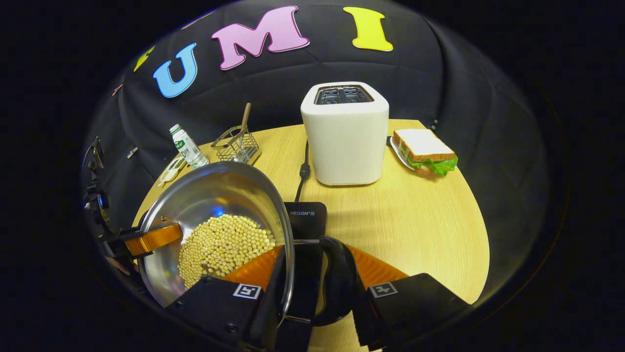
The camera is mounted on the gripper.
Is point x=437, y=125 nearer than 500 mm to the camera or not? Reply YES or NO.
NO.
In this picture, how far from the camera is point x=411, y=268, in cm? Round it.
15 cm.
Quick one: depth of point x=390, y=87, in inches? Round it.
20 in.
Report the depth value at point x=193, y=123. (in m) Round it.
0.61 m.
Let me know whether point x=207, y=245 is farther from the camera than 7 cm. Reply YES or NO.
YES.
